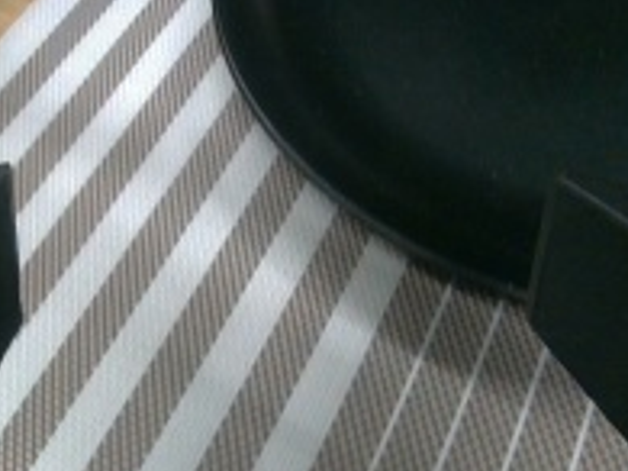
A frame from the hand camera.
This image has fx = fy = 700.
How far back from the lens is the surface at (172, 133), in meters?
Approx. 0.205 meters

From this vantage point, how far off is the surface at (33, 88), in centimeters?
Approx. 21.0 centimeters

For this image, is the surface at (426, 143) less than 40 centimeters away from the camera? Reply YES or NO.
YES

